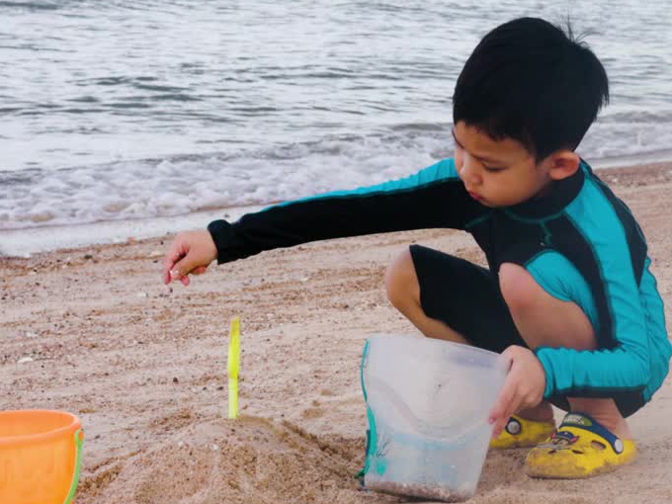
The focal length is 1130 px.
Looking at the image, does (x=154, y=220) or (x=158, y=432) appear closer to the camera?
(x=158, y=432)

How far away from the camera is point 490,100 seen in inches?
93.2

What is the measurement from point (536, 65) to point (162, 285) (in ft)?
9.64

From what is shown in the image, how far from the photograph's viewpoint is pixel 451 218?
2.79m

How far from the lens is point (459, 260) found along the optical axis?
2830 millimetres

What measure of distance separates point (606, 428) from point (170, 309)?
2338 millimetres

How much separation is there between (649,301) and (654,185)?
4327 millimetres

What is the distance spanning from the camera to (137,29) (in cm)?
1270

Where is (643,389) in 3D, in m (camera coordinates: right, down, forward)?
(0.70, 0.31, 2.54)

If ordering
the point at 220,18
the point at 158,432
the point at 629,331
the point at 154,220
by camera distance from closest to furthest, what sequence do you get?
the point at 629,331, the point at 158,432, the point at 154,220, the point at 220,18

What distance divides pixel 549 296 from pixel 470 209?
352mm

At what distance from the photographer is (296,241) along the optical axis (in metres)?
2.77

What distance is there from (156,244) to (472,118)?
3.68m

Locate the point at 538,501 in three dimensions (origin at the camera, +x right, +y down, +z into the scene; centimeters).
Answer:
(44, 54, 241)

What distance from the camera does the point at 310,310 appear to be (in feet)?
14.8

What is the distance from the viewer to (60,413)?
7.87 ft

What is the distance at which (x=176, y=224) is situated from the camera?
6.46 m

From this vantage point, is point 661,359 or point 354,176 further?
point 354,176

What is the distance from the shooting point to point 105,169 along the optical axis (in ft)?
24.3

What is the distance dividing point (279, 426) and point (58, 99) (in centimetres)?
701

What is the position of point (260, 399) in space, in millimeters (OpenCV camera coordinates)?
(-228, 447, 3430)

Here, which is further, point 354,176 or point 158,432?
point 354,176

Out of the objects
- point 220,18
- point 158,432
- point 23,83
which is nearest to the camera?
point 158,432
